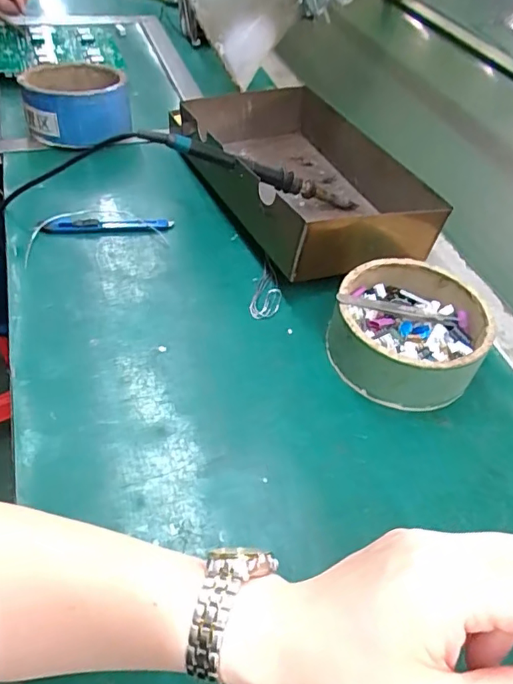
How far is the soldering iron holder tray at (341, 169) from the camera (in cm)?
54.4
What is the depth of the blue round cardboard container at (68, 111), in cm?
64.8
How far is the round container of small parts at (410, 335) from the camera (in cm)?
42.4
